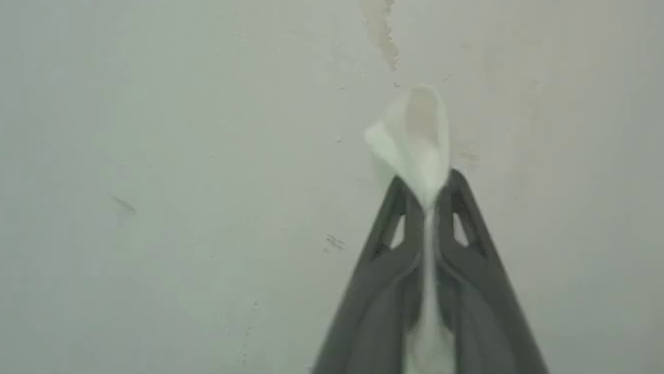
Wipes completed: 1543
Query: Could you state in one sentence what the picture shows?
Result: The picture shows a dark gripper holding a thin piece of white, cloth-like or tissue-like material in front of a pale, marked surface.
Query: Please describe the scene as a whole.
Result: A dark two-fingered gripper extends upward from the bottom of the image and pinches a piece of thin, soft white material. Behind it is a pale grey-green surface with several dark scuffs and a beige, stain-like patch near the top. The image is somewhat blurred.
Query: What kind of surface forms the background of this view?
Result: A pale, scuffed, flat surface
Query: What's the range from the camera to the point at pixel (x=111, y=16)?
Result: approx. 27 centimetres
Query: Between the surface at (x=144, y=11) and the surface at (x=116, y=333), which is at greater depth?
Result: the surface at (x=116, y=333)
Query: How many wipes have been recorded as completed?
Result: The number of wipes recorded as completed is 1543.
